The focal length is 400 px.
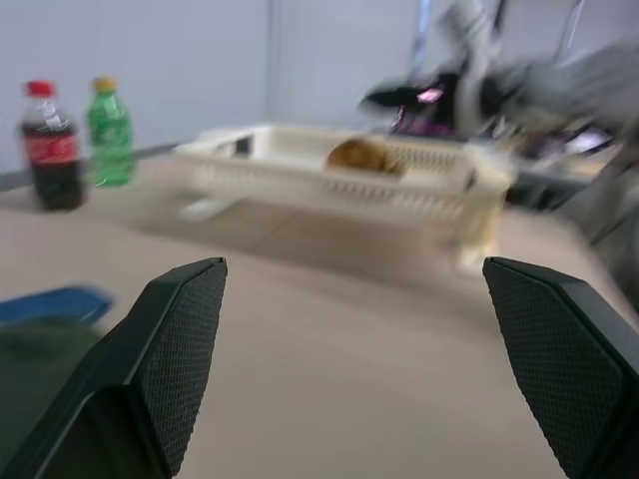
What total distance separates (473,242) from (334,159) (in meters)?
0.197

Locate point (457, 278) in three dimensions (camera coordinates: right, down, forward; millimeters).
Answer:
(150, 41, 424)

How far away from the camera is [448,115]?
431mm

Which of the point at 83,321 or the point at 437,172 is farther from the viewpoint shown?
the point at 437,172

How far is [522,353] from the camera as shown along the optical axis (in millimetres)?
83

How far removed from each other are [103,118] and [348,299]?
445 mm

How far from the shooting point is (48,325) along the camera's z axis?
26.4 cm

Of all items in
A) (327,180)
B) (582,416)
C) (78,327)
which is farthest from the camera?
(327,180)

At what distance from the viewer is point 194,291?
80 millimetres

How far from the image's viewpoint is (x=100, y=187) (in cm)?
59.3

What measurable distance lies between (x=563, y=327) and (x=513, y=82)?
37.6 cm

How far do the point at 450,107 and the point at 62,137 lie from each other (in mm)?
449

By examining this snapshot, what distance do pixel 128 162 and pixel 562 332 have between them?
650 millimetres

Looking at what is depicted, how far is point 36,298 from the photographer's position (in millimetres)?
314

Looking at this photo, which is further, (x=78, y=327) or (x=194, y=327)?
(x=78, y=327)

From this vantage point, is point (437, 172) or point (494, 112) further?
point (437, 172)

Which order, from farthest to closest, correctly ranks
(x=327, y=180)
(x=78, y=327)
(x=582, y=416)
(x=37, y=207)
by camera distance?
(x=37, y=207)
(x=327, y=180)
(x=78, y=327)
(x=582, y=416)

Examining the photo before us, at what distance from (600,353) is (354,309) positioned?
0.976 ft

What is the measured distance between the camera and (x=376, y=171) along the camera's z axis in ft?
1.442

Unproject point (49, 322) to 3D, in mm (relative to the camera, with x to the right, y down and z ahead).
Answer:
(-185, 57, 267)

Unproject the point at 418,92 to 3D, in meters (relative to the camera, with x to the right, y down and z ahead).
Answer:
(0.113, -0.168, 0.443)

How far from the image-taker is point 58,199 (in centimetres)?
48.6

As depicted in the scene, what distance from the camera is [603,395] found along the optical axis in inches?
2.38
